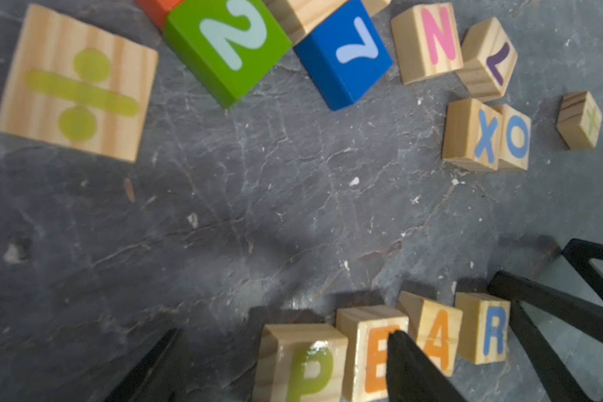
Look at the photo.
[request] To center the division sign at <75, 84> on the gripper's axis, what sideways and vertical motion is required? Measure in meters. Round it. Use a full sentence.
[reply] Move the gripper 0.05 m to the left and 0.07 m up.
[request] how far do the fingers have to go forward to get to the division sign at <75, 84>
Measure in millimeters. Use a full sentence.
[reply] The gripper's remaining advance to be level with the division sign at <75, 84> is 14 mm.
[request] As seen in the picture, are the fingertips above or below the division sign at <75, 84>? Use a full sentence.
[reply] In the picture, the fingertips are below the division sign at <75, 84>.
